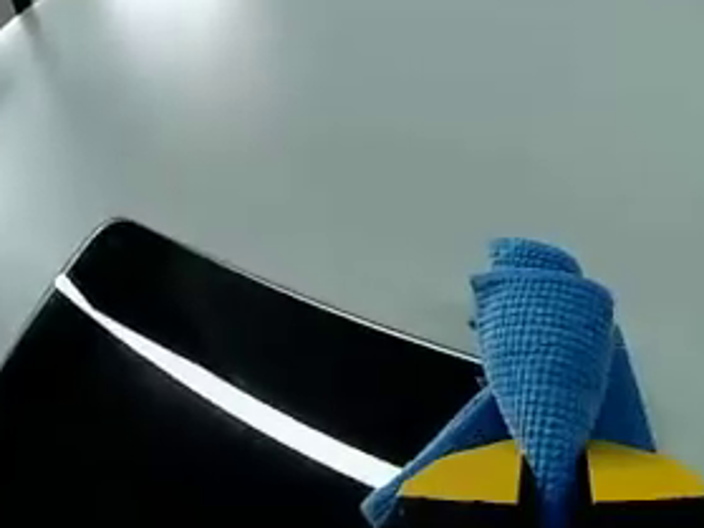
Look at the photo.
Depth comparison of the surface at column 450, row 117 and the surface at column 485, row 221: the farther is the surface at column 450, row 117.
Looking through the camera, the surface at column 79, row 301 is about 21 centimeters away.
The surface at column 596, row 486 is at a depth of 8 centimeters.
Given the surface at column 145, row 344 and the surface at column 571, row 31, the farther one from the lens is the surface at column 571, row 31.
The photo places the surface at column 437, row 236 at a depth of 19 centimeters.
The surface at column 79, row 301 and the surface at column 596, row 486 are 20 centimeters apart.
